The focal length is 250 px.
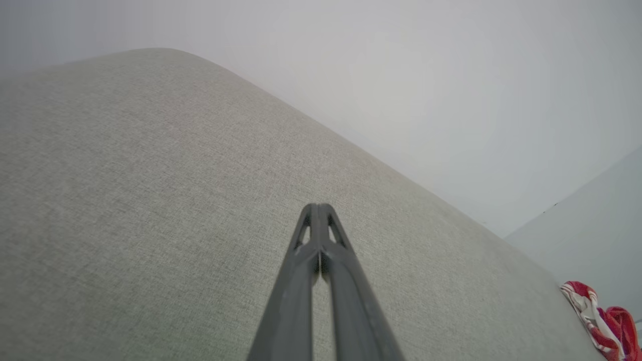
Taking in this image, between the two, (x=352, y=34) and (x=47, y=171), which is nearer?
(x=47, y=171)

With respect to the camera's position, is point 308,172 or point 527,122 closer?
point 308,172

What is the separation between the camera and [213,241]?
0.187 metres

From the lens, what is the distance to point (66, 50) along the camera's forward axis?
0.626 m

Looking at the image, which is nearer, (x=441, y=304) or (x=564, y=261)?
(x=441, y=304)

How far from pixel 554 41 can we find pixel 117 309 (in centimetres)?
77.1

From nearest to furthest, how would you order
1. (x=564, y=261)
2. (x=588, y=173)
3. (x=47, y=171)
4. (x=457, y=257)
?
1. (x=47, y=171)
2. (x=457, y=257)
3. (x=588, y=173)
4. (x=564, y=261)

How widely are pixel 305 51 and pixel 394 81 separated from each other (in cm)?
21.8

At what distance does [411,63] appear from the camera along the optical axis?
551 mm

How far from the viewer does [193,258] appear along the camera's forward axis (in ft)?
0.568

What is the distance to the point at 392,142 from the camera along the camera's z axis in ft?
2.160

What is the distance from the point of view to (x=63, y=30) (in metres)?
0.598

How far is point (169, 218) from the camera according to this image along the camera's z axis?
18.3 centimetres

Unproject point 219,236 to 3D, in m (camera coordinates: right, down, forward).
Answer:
(-0.078, 0.051, 0.192)

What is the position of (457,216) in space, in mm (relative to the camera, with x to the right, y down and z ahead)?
(261, 86, 467)

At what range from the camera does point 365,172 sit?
0.392m

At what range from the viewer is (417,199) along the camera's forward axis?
0.419m

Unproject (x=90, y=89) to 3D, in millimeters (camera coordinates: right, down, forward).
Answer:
(-239, -85, 248)

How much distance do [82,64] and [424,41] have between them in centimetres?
57.7

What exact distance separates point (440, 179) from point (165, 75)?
0.685 m

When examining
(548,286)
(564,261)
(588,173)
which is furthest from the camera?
(564,261)

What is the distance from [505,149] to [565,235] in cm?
43.0

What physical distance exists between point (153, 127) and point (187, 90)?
0.341ft
